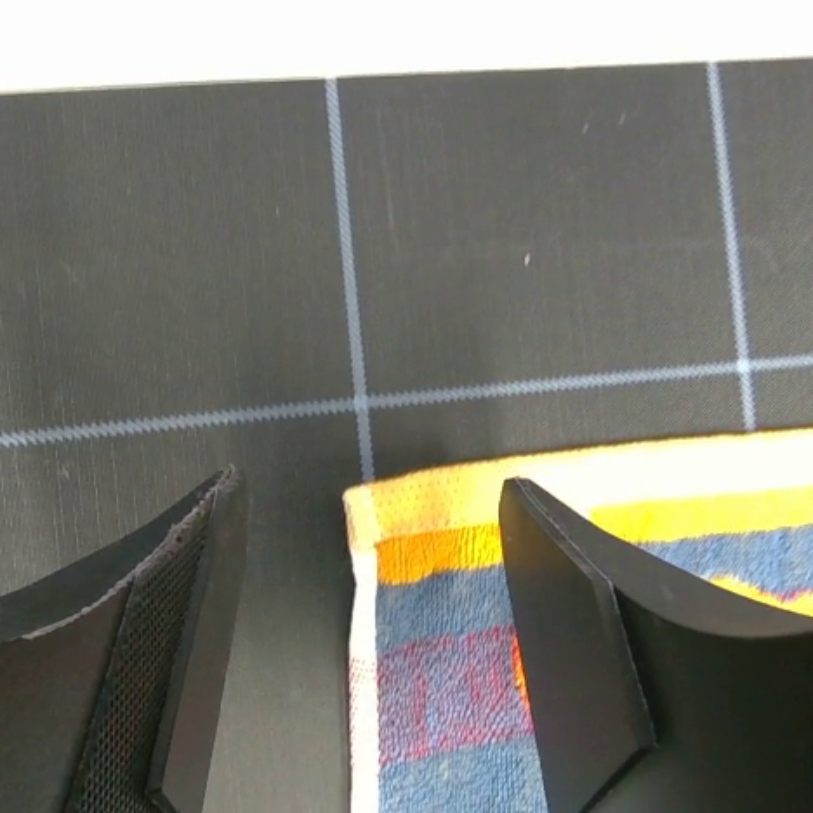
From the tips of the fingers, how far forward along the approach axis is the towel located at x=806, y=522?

0.4 in.

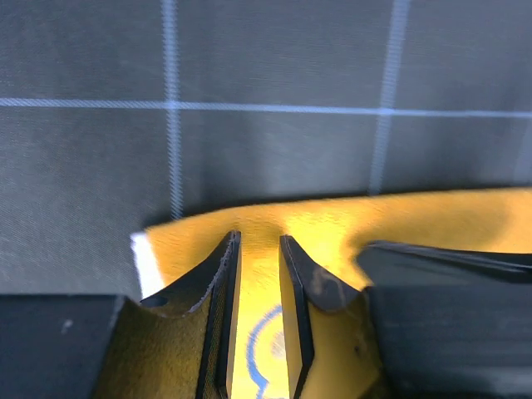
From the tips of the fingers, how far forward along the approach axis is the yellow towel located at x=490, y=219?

1.3 in.

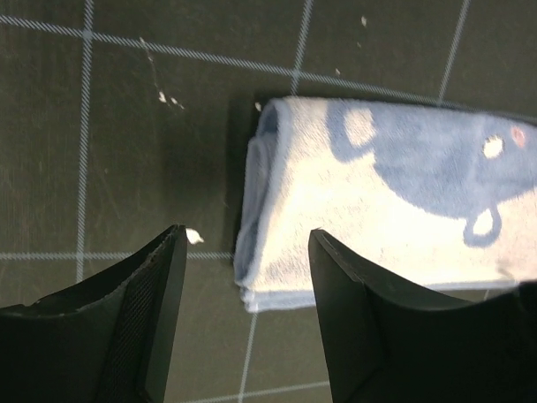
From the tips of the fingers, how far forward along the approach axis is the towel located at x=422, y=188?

2.2 in.

